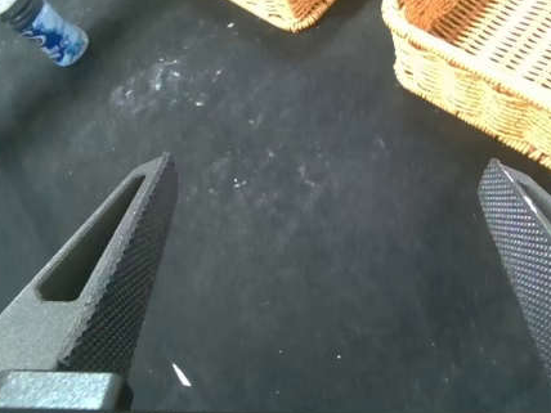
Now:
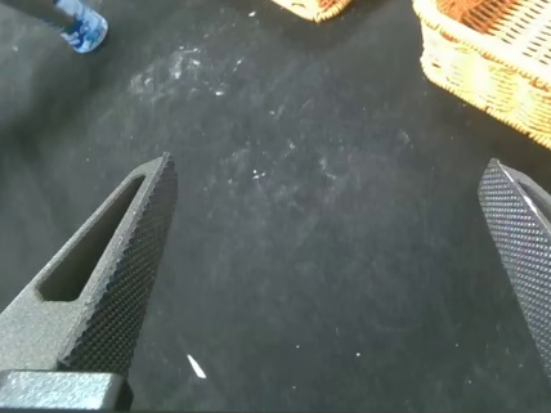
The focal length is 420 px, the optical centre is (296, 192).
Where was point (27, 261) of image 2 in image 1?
[11, 276]
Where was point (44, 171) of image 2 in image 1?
[26, 185]
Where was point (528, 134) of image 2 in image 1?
[497, 137]
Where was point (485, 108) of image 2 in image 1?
[456, 113]
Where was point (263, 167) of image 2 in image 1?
[243, 176]
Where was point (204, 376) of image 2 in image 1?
[188, 384]
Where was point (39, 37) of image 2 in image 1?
[19, 52]
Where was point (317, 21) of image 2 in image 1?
[293, 31]
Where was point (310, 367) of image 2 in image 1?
[293, 371]
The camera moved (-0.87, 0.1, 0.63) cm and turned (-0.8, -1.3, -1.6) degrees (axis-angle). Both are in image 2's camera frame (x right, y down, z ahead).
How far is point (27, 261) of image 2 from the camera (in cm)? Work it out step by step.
In image 1: (11, 276)
Lens distortion: small
With the camera's turn undone = (11, 276) rotated by (0.8, 1.3, 1.6) degrees = (23, 261)
Shift in x = 23 - 27 = -4 px, too small to triangulate
Estimated depth ~ 39.0 cm
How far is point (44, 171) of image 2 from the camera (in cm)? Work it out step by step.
In image 1: (26, 185)
Lens distortion: small
With the camera's turn undone = (26, 185) rotated by (0.8, 1.3, 1.6) degrees = (40, 172)
Shift in x = 40 - 44 = -4 px, too small to triangulate
Estimated depth ~ 43.0 cm
